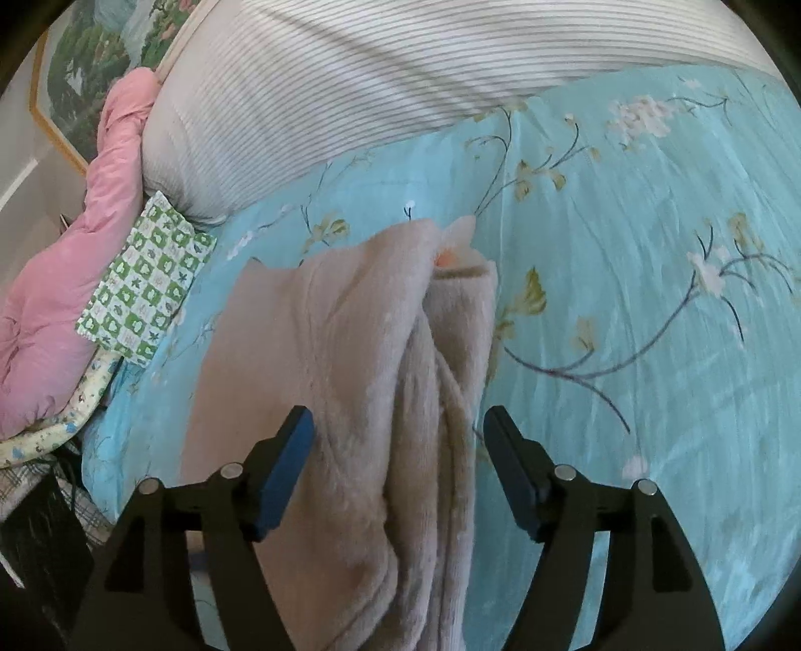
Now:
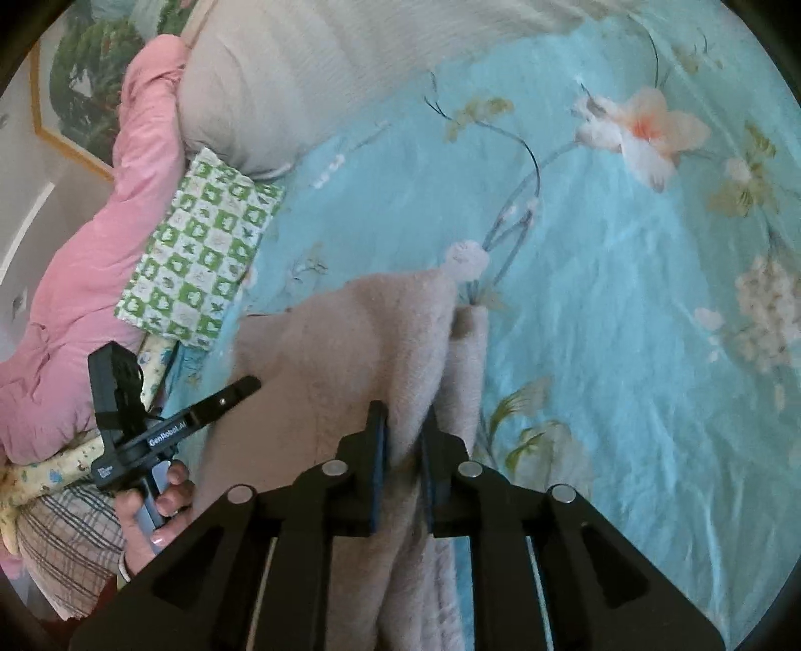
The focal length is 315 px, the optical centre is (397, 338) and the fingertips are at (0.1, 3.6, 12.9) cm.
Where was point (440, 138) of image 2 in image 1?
[300, 248]
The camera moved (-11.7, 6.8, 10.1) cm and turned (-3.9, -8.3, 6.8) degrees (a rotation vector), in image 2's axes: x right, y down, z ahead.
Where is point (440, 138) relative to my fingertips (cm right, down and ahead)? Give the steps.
Match in image 1: (300, 248)
Lens distortion: too large to triangulate
Depth by eye ≈ 25.0 cm
Right of the camera ≈ 4.0 cm
Down from the camera ≈ -18.7 cm
Offset = (right, down, depth) - fingertips = (4.0, -18.7, 25.0) - (0.1, 3.6, 12.9) = (3.9, -22.3, 12.1) cm
Would closing now pinch that exact spot? no
